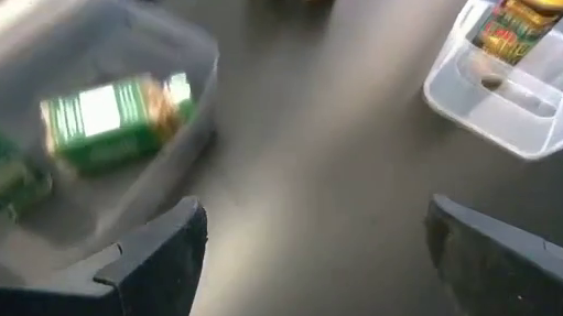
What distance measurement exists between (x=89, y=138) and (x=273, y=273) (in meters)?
0.159

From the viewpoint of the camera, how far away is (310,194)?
28.4cm

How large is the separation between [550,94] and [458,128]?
8.3cm

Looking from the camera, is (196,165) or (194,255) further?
(196,165)

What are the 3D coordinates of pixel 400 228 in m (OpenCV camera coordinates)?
(0.092, 0.054, 0.276)

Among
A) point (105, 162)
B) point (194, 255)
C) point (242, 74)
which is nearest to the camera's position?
point (194, 255)

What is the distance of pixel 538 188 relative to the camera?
11.72 inches

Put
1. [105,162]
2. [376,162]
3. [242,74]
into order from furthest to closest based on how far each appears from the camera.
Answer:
[242,74] > [376,162] > [105,162]

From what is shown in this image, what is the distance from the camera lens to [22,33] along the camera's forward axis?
0.315m

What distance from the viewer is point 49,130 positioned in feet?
0.794

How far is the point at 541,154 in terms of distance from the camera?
301 mm

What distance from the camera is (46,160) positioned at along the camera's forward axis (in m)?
0.277

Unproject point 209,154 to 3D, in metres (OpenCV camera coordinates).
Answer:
(-0.059, -0.003, 0.294)

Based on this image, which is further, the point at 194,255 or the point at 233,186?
the point at 233,186

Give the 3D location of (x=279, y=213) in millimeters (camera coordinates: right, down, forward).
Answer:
(-2, 42, 276)

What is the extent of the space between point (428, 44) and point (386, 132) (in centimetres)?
12.3

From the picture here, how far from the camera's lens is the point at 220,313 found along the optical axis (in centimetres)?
24.2

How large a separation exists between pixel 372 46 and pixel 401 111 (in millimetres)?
80

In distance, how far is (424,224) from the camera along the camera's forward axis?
10.95 inches

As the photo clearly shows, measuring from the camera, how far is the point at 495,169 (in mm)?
304

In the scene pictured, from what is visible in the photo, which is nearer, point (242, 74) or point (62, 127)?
point (62, 127)

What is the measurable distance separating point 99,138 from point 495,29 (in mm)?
320

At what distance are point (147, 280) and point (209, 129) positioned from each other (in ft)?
0.753
